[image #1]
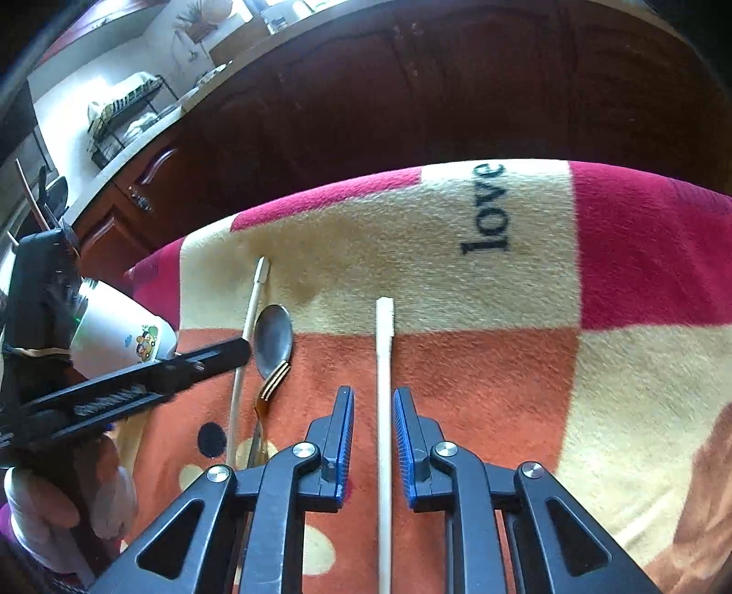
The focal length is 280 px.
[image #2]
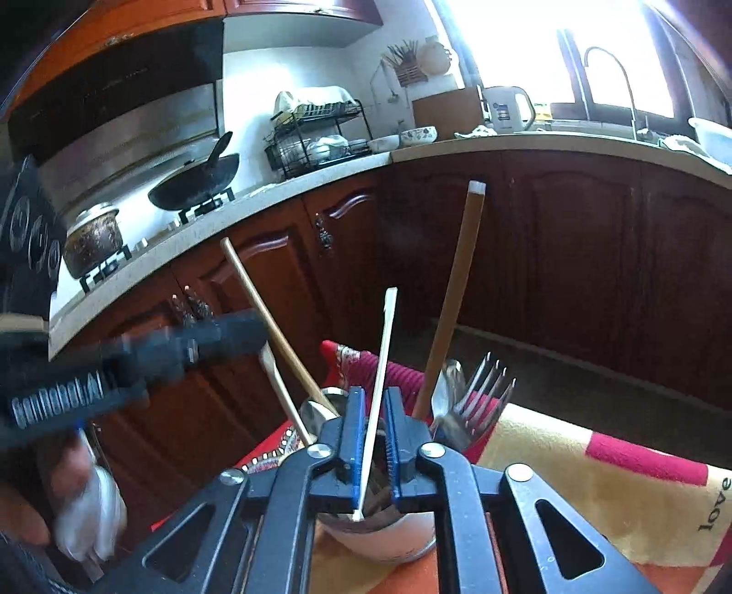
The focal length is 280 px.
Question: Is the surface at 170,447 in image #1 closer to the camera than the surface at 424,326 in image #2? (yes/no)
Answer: yes

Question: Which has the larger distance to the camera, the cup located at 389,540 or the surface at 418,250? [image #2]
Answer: the surface at 418,250

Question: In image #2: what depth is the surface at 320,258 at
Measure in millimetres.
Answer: roughly 809 millimetres

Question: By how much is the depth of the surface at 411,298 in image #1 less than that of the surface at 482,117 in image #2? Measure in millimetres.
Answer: 801 millimetres

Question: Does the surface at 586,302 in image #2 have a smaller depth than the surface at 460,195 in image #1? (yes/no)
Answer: no

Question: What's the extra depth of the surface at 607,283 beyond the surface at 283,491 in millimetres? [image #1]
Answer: roughly 40 millimetres

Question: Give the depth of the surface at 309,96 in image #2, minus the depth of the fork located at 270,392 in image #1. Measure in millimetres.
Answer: 753 millimetres

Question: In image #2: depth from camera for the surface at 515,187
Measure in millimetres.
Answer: roughly 659 millimetres

